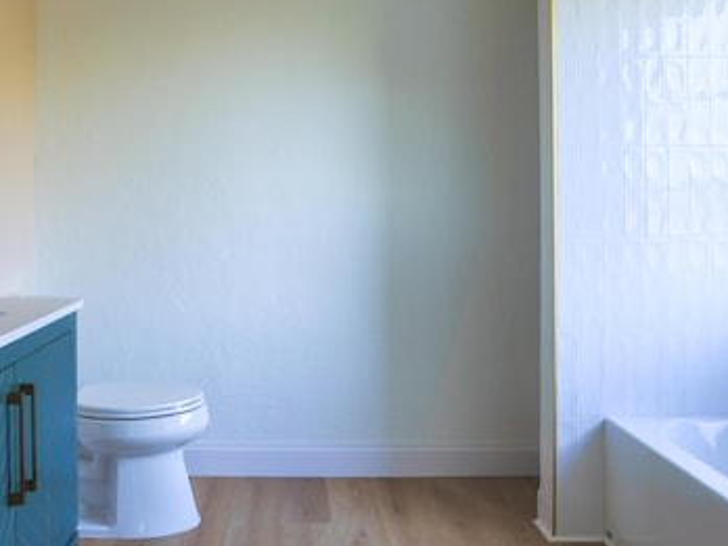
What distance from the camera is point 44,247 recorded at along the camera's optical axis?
3.09 m

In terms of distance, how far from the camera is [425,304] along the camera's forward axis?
3243 mm

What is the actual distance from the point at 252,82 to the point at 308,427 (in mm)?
1333

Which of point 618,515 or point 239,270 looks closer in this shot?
point 618,515

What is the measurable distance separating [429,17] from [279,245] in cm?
104

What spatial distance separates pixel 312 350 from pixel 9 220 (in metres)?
1.21

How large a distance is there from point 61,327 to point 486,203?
1828mm

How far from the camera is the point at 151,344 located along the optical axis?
3.16 metres

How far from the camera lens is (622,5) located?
2671 mm

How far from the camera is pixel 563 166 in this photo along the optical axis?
2.68 metres

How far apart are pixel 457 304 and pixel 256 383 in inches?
32.3

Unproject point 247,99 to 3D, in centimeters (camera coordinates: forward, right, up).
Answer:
(312, -44, 66)

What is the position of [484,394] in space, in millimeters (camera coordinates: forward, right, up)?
(3292, 446, -454)

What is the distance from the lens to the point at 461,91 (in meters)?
3.20

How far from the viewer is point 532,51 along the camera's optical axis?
10.6 ft

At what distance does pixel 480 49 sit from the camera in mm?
3192

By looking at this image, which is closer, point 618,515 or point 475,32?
point 618,515

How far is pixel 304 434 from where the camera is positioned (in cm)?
325

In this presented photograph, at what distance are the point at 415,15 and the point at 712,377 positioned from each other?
63.5 inches

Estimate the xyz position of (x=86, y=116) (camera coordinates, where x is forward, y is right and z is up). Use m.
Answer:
(3.06, -1.05, 0.60)

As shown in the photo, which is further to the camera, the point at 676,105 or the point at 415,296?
the point at 415,296
